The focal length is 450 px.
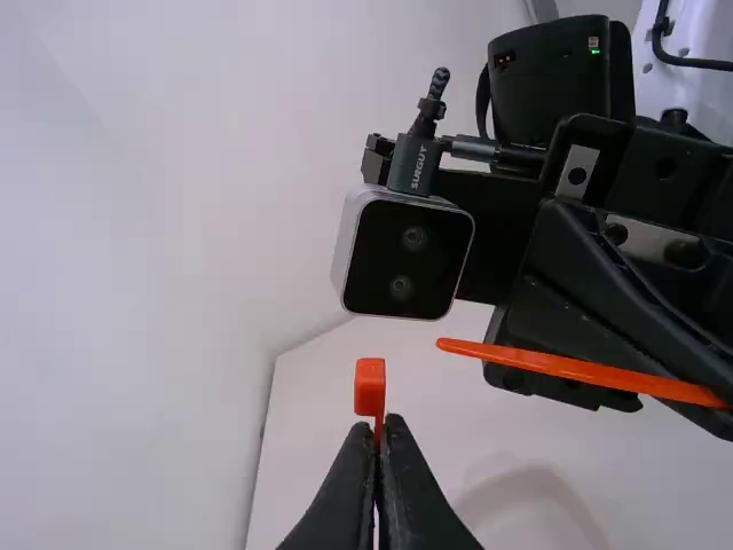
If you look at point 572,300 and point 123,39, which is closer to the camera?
point 572,300

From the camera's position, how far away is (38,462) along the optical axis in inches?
16.06

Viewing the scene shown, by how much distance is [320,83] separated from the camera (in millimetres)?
827

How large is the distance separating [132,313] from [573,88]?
631mm

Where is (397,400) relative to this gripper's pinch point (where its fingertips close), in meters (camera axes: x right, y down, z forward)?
(0.033, 0.156, 0.608)

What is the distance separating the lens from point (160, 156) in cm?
82.6

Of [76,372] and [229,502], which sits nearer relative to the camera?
[76,372]

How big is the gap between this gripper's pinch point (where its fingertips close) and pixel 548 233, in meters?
0.083

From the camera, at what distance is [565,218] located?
130mm

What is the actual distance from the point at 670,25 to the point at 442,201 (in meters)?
0.214

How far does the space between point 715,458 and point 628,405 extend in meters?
0.349

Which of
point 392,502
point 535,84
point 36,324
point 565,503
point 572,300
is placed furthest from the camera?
point 36,324

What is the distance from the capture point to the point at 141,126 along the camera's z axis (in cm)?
80.2

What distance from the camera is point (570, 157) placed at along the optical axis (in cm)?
15.0

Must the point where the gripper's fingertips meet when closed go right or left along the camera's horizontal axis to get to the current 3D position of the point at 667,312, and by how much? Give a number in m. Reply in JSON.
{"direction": "right", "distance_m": 0.064}

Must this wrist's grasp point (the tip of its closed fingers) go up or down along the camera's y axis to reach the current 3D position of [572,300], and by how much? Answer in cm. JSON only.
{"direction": "up", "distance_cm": 2.8}

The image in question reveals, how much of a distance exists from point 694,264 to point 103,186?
2.687ft

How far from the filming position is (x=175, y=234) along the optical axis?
88.4 centimetres

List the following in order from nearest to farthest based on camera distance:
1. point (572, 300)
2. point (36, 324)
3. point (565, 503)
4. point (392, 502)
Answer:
point (392, 502)
point (572, 300)
point (565, 503)
point (36, 324)

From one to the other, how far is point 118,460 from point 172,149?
56.2 cm

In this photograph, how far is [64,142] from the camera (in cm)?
68.2

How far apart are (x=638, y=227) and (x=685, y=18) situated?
0.202 m

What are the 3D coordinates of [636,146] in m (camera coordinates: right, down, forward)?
(0.083, -0.043, 0.142)

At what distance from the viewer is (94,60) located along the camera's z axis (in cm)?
75.2

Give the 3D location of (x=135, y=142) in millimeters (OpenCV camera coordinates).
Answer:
(-439, -250, 809)

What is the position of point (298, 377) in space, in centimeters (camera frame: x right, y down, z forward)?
(-15.9, 19.9, 90.9)

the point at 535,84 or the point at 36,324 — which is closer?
the point at 535,84
